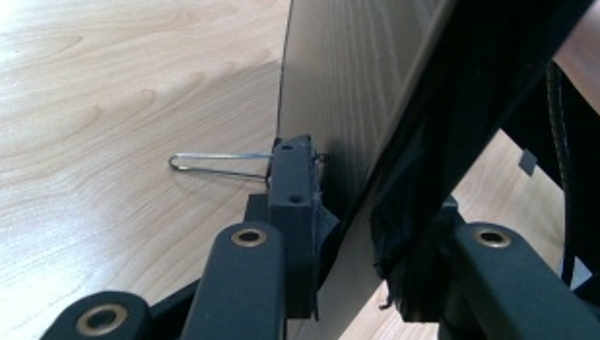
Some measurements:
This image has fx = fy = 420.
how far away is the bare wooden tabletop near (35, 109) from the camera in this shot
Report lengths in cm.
about 25.9cm

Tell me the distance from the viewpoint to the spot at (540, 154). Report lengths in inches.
about 21.2in

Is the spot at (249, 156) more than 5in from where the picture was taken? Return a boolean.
true

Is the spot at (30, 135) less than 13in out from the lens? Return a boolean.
true

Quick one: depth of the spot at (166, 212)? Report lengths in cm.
about 26.2cm

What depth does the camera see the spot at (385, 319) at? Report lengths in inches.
about 11.6in

